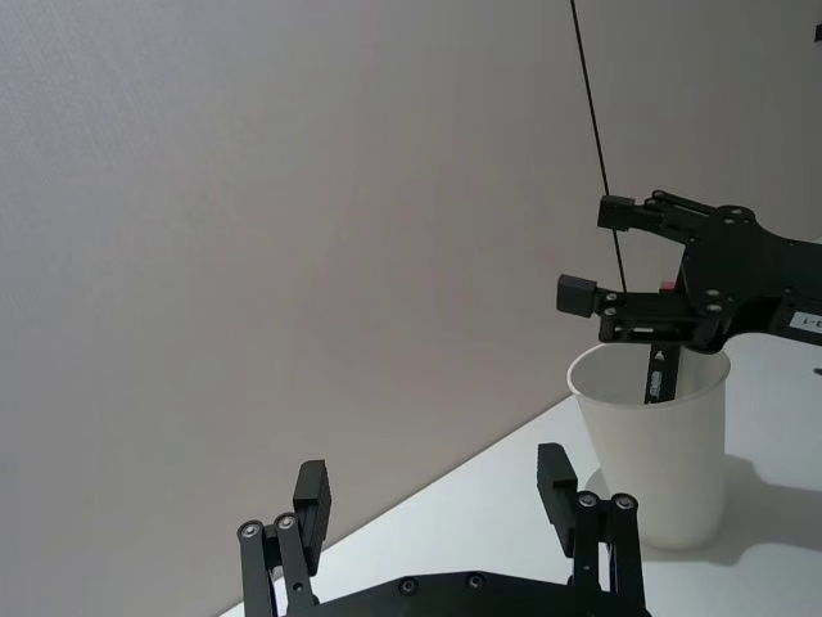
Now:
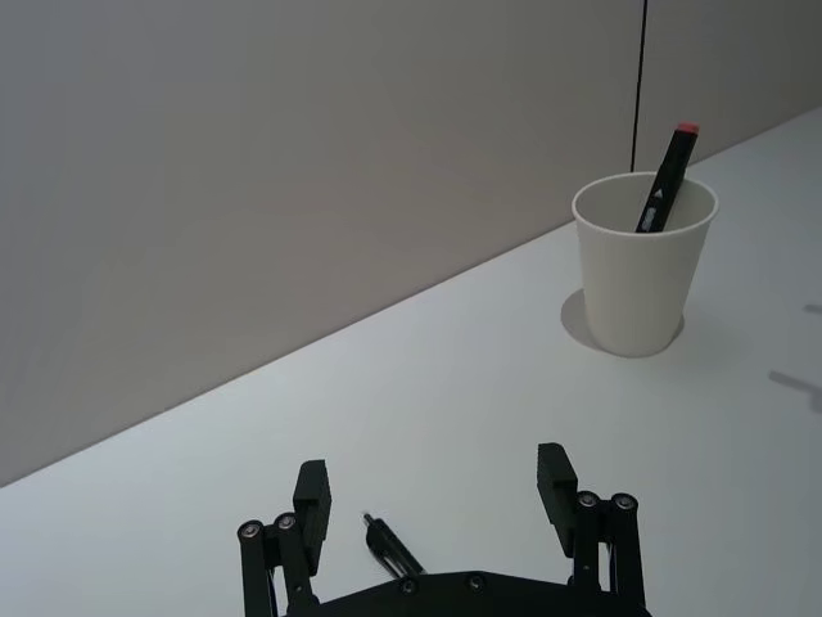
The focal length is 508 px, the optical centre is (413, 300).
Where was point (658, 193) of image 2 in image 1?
[658, 355]
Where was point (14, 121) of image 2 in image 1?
out of view
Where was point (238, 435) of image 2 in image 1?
out of view
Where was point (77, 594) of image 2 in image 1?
out of view
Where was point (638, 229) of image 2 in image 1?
[647, 398]
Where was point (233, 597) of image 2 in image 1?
out of view
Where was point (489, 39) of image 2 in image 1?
[464, 226]
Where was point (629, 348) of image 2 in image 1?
[672, 540]
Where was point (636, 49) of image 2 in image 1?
hidden
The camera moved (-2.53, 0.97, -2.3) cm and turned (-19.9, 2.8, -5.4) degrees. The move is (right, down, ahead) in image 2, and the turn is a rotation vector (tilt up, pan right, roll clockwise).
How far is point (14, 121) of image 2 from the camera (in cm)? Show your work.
Same point in image 1: out of view, so can't triangulate
Depth by eye ≈ 28.0 cm
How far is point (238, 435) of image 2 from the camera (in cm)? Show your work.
Same point in image 1: out of view, so can't triangulate
Depth by eye ≈ 36.9 cm
